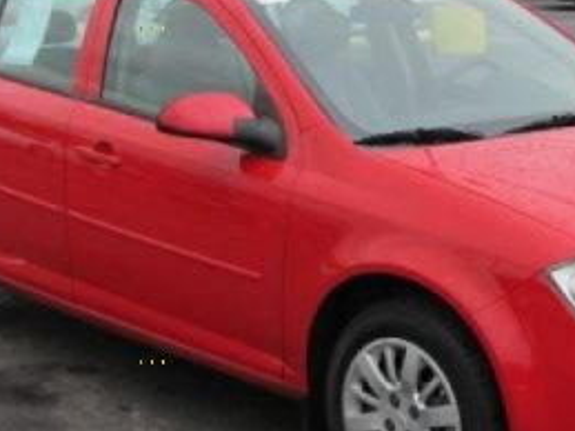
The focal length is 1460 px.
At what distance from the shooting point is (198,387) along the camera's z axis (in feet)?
17.6

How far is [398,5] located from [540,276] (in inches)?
64.0

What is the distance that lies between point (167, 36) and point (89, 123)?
409mm

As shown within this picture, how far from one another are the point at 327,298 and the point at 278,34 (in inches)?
37.2

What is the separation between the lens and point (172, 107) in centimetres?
443

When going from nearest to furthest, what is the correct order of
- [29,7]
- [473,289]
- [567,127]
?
[473,289], [567,127], [29,7]

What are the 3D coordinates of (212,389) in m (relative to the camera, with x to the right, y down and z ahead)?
(-0.27, 0.62, 5.32)

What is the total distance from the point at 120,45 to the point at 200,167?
0.78 metres

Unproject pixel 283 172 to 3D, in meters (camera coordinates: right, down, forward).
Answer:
(-0.01, -0.13, 4.37)

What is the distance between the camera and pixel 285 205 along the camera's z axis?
14.1 feet

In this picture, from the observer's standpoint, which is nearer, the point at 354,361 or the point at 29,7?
the point at 354,361

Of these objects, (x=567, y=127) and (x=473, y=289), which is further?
(x=567, y=127)

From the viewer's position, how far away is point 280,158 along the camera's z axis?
4.40m

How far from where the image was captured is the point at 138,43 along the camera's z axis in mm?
5116

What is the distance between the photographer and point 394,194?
4057mm

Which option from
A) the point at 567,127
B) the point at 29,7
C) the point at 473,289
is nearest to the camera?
the point at 473,289

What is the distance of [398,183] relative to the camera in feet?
13.4

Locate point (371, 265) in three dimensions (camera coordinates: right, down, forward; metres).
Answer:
(0.23, 0.14, 4.03)

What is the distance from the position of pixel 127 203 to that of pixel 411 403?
135cm

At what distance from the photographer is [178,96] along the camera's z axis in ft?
15.9

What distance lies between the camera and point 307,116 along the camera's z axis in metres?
4.40

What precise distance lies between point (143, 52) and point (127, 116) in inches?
9.9

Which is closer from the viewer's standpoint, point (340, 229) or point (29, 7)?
point (340, 229)
